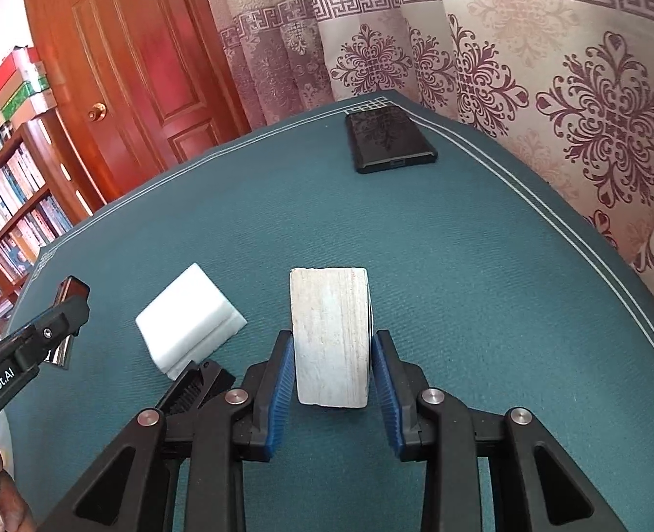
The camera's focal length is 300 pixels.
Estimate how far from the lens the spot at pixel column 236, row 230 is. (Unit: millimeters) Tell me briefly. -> Roughly 251 millimeters.
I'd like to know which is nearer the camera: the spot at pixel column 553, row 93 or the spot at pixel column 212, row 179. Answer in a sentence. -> The spot at pixel column 553, row 93 is nearer the lens.
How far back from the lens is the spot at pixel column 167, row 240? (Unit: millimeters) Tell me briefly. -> Roughly 275 millimeters from the viewpoint.
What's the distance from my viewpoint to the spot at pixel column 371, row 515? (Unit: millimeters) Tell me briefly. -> About 92 millimeters.
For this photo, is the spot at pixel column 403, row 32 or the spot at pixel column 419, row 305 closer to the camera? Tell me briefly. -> Should be the spot at pixel column 419, row 305.
